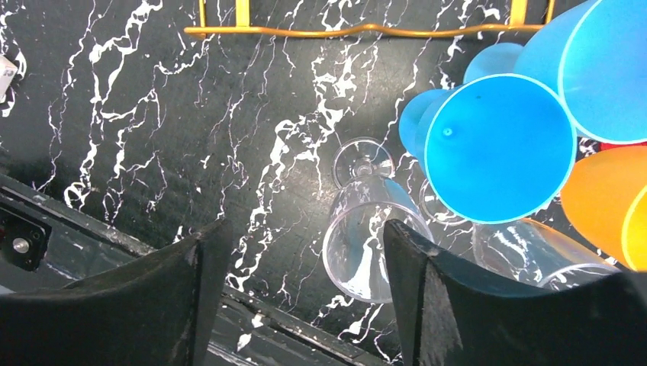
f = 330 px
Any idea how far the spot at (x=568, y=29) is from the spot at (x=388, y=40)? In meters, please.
Approximately 0.177 m.
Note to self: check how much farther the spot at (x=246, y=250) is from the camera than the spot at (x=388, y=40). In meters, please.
The gap is 0.068 m.
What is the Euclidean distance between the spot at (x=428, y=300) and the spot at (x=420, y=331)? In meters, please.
Roughly 0.014 m in a straight line.
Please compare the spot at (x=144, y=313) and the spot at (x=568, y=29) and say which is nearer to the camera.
The spot at (x=144, y=313) is closer.
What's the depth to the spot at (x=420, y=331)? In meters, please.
0.099 m, roughly.
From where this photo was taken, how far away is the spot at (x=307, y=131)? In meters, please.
0.355 m, roughly.
